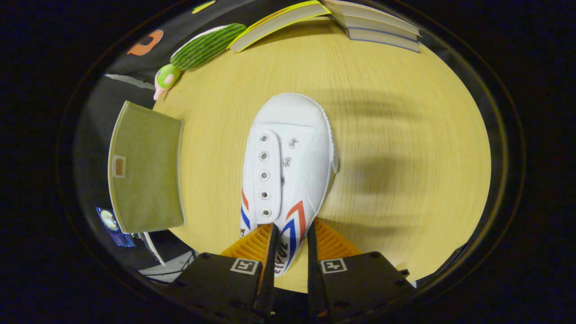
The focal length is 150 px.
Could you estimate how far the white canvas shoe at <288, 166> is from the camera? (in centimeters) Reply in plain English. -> Depth: 12.7 centimetres.
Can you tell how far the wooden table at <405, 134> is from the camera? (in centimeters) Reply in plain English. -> Close to 13.6 centimetres.
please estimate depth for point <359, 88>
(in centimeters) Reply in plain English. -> It's roughly 15.9 centimetres from the lens.
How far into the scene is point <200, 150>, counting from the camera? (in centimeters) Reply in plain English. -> It's 23.3 centimetres away.
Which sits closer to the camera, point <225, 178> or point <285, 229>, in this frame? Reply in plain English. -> Point <285, 229> is nearer.
